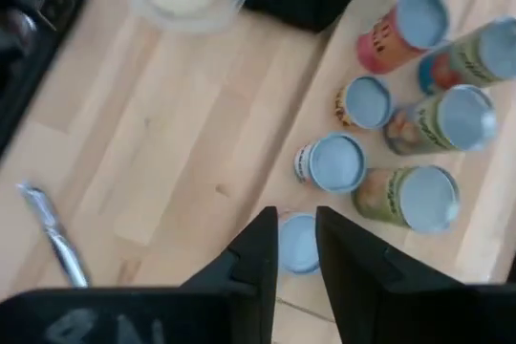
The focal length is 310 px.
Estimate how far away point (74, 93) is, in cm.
36.9
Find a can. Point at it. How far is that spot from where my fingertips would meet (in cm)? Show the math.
Where the fingertips would meet: pixel (294, 224), depth ≈ 10.9 cm
Can: pixel (445, 124), depth ≈ 31.4 cm
Forward = object depth − fingertip depth = 31.4 − 10.9 = 20.5 cm
Right of the fingertips ≈ 17.5 cm
Down from the fingertips ≈ -6.7 cm
Total distance = √(forward² + right² + down²) = √(20.5² + 17.5² + (-6.7)²) = 27.8 cm
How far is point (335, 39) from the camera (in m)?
0.396
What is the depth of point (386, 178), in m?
0.331
